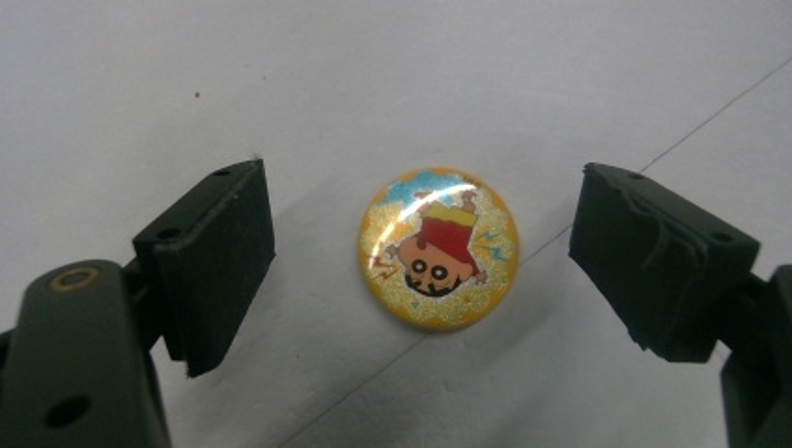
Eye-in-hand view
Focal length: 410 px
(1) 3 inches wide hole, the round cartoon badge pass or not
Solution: yes
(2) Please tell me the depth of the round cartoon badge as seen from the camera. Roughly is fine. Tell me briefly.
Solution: Depth: 4 inches.
